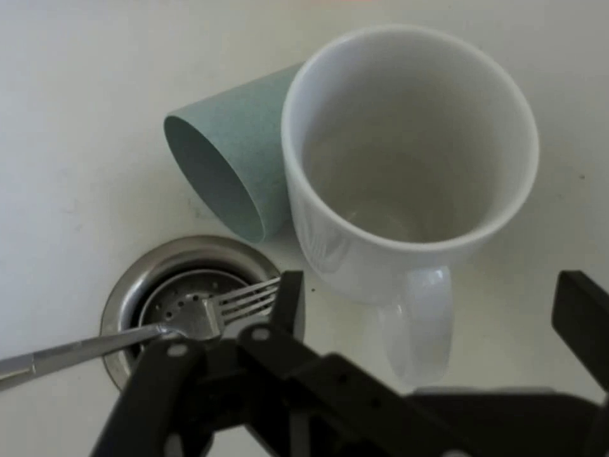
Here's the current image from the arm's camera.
Query: What's the as-the-crow-flies distance from the pale green tumbler at (247, 126) to the drain at (125, 292)?
Result: 132mm
Query: Which has the lower depth value, the drain at (125, 292) or the pale green tumbler at (247, 126)?
Result: the pale green tumbler
Query: Is the spot at (368, 318) nearer to the point the photo was taken from than the spot at (243, 343)? (Y/N)
Result: N
Query: Please determine how far apart the spot at (368, 318) and the spot at (219, 169) are.
Result: 127mm
Query: What's the range from the camera to the spot at (160, 136)?
Result: 323mm
Query: Estimate how far from the lens the spot at (217, 63) is.
Result: 345mm
Query: Range to the spot at (39, 81)?
Result: 330mm
